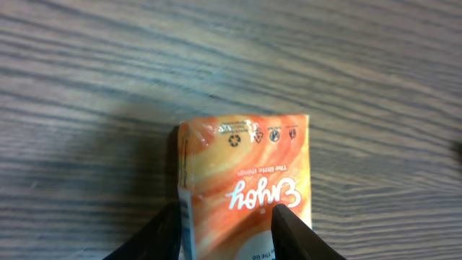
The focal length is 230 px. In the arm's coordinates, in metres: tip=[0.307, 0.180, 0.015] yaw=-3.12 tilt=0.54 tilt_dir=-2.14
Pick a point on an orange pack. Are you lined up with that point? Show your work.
Orange pack: at (249, 180)
Going straight down, the gripper lands at: (228, 215)
Offset right in the image ≈ 0.005 m
Offset up in the image ≈ 0.015 m
Image right, in the arm's axes = (cos(yaw), sin(yaw)) = (cos(-3.12), sin(-3.12)) = (-1.000, -0.022)
Image up, in the arm's axes = (-sin(yaw), cos(yaw)) = (0.022, -1.000)
Move = offset right × image right + offset up × image up = 0.005 × (-1.000, -0.022) + 0.015 × (0.022, -1.000) = (-0.005, -0.015) m
New position = tip + move = (0.307, 0.180) + (-0.005, -0.015) = (0.302, 0.165) m
Distance to move = √((-0.005)² + (-0.015)²) = 0.016 m
Lined up (within 0.02 m)? 0.016 < 0.02, so yes
